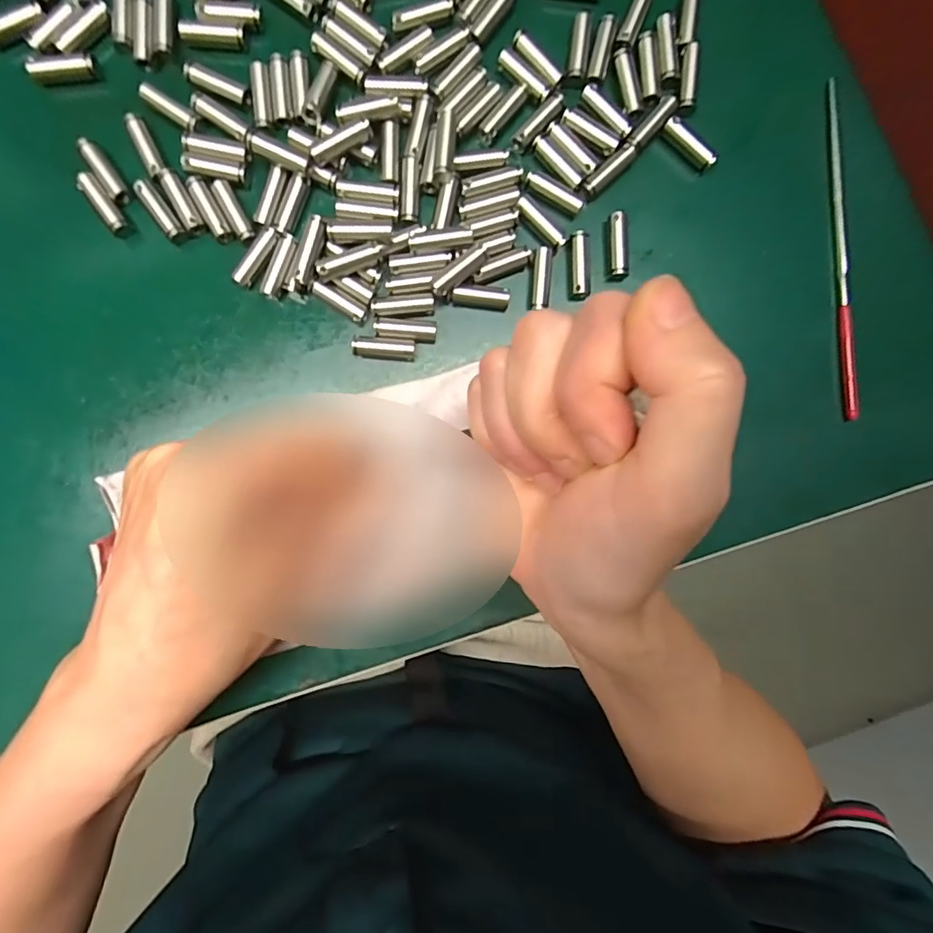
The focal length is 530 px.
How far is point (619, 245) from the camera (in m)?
0.207
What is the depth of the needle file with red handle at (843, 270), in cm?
21.6
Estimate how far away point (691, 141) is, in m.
0.207
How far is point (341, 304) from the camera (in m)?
0.202
